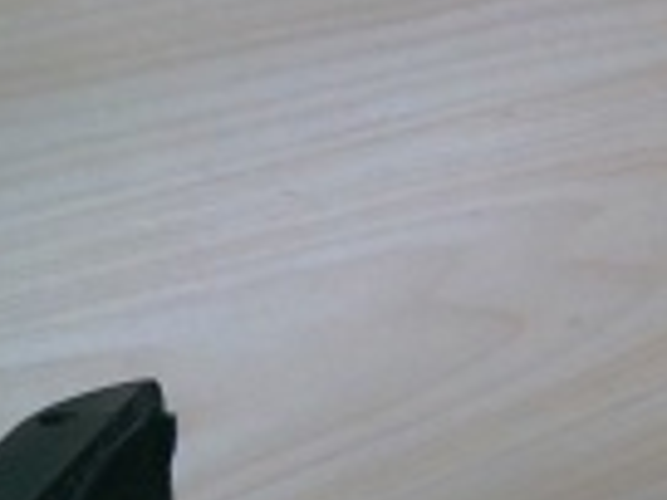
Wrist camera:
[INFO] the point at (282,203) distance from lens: 10 in
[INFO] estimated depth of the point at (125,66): 10 in
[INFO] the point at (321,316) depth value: 10 in
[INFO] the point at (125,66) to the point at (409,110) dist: 3 in
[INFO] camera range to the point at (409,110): 10 in
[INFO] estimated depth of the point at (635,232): 10 in
